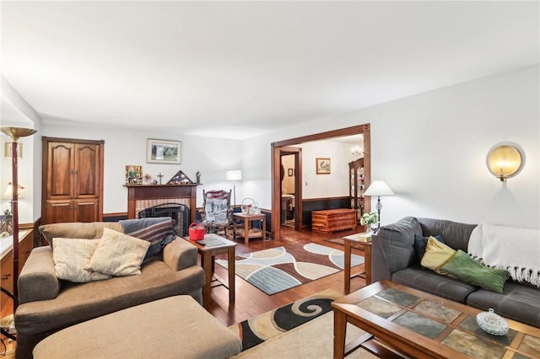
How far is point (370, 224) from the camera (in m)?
3.326
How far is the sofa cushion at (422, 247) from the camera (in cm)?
276.8
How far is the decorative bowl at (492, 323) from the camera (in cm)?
152.5
